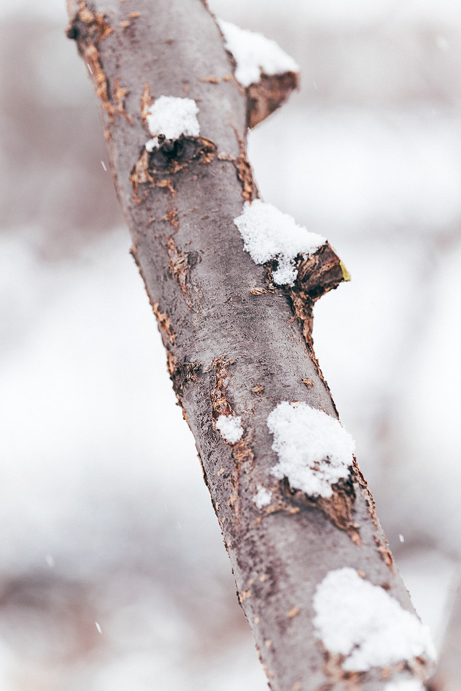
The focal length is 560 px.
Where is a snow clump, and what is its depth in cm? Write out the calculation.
Position in the image: (367, 624)
Opposite edges: (316, 590), (433, 658)
Apparent span = √((433 - 316)² + (658 - 590)²) = 135 px
True span ≈ 3.2 cm
Depth = focal length × true span / apparent span = 560 × 3.2 / 135 = 13.3 cm
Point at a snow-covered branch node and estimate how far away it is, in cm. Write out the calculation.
Position in the image: (309, 447)
Opposite edges: (281, 402), (332, 493)
Apparent span = √((332 - 281)² + (493 - 402)²) = 104 px
True span ≈ 2.9 cm
Depth = focal length × true span / apparent span = 560 × 2.9 / 104 = 15.6 cm
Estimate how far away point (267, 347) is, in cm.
16.7
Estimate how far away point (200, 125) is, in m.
0.20
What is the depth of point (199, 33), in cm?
22.1
